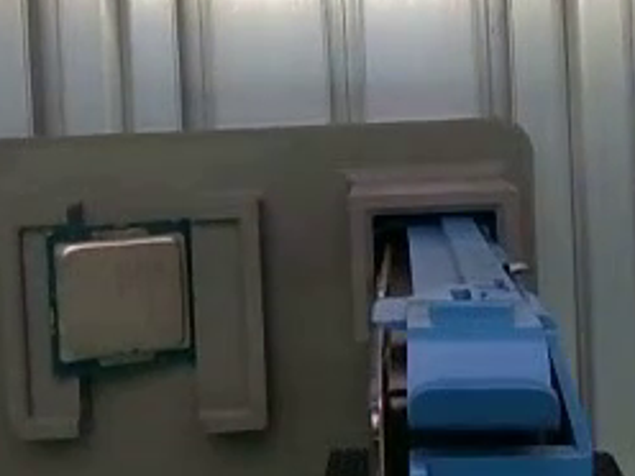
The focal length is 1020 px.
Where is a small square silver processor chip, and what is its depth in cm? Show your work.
Pixel: (119, 282)
Edge pixels: (58, 298), (186, 294)
Apparent size = sqrt((186 - 58)**2 + (298 - 294)**2) = 128 px
Actual size ~ 3.1 cm
Depth = focal length * actual size / apparent size = 1020 * 3.1 / 128 = 24.7 cm
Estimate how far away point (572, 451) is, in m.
0.119
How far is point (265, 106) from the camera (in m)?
0.274
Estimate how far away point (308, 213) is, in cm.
26.3
